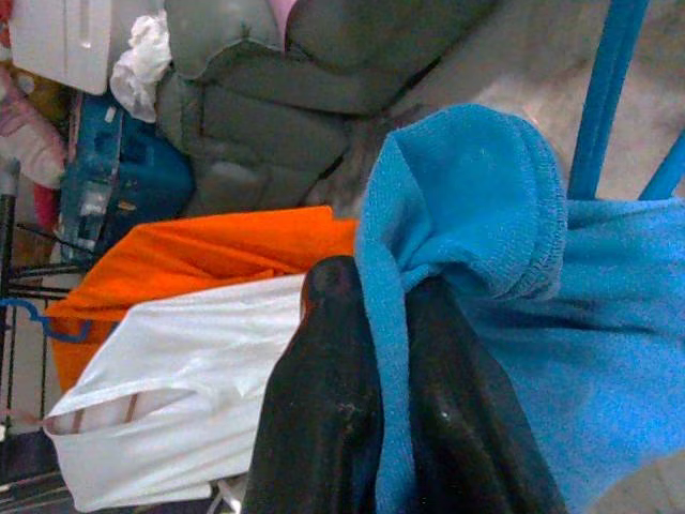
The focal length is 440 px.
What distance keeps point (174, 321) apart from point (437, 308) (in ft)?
2.04

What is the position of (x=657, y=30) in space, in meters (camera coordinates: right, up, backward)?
(0.507, 0.366, -0.684)

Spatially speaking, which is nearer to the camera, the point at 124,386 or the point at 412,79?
the point at 124,386

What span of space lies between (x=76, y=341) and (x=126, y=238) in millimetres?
180

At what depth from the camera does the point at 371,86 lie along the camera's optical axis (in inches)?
39.53

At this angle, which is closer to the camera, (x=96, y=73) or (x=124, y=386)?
(x=124, y=386)

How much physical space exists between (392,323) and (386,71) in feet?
3.27

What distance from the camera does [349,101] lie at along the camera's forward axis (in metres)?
1.04

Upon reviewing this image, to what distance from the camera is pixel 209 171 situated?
1.10 meters

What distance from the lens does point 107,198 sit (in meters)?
1.06

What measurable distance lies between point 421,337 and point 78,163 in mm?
1128

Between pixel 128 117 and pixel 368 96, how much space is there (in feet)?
1.93

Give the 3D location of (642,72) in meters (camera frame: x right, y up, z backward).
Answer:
(0.492, 0.304, -0.696)

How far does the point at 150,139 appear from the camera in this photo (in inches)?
41.83

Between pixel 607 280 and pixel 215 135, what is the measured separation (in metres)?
1.06

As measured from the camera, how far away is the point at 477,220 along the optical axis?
0.09m

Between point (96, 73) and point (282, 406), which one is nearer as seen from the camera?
point (282, 406)

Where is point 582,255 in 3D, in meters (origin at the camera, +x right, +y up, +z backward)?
(0.060, 0.000, -0.108)

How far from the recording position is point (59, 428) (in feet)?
2.01

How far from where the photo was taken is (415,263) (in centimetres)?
8.3

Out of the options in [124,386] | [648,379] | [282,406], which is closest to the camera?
[282,406]

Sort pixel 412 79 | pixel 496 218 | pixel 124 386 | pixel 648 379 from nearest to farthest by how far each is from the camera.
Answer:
pixel 496 218
pixel 648 379
pixel 124 386
pixel 412 79

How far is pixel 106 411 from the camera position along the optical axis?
61.8cm
